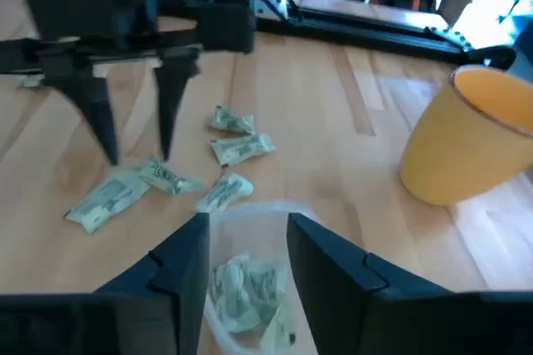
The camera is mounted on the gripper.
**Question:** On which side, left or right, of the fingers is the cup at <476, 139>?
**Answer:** Right

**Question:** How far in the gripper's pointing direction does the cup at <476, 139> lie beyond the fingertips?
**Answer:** 13.0 centimetres

